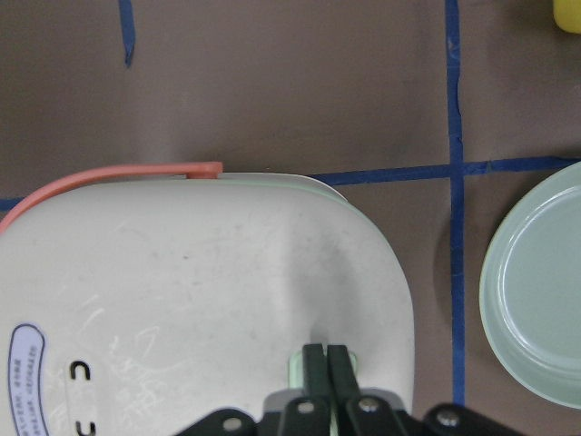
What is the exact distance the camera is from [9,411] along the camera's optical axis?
16.8cm

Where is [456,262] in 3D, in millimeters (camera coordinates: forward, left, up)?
(338, -129, -38)

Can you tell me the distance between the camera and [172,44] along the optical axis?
321mm

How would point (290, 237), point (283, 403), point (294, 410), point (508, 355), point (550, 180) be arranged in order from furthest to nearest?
point (508, 355) > point (550, 180) > point (290, 237) > point (283, 403) > point (294, 410)

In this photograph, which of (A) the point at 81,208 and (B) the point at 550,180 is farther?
(B) the point at 550,180

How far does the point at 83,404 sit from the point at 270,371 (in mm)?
76

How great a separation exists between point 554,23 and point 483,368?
0.903 feet

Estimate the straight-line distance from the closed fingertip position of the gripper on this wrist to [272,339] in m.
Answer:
0.02

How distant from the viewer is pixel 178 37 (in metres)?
0.32

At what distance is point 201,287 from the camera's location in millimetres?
159

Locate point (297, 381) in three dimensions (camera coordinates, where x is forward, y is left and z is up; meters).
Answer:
(0.159, 0.000, -0.063)

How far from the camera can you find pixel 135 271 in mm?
159

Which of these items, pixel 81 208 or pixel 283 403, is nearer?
pixel 283 403

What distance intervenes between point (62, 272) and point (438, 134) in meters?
0.27

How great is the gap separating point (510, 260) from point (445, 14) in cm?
19.2

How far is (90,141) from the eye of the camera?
335 millimetres

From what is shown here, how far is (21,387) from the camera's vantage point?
166 mm

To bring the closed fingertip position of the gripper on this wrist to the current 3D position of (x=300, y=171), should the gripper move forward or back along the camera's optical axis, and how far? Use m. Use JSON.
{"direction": "forward", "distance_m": 0.173}

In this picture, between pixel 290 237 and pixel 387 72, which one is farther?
pixel 387 72

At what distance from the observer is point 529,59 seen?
0.31 meters

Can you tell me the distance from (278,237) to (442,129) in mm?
215

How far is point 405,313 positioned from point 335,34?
228 millimetres

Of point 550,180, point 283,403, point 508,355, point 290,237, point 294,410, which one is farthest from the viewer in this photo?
point 508,355

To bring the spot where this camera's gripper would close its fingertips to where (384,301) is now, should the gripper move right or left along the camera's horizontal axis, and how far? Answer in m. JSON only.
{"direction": "right", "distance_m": 0.024}

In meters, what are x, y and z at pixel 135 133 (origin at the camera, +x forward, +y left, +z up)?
(0.333, 0.127, 0.064)

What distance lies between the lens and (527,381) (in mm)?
330

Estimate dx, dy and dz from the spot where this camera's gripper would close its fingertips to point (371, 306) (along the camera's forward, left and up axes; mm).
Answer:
(3, -19, 25)
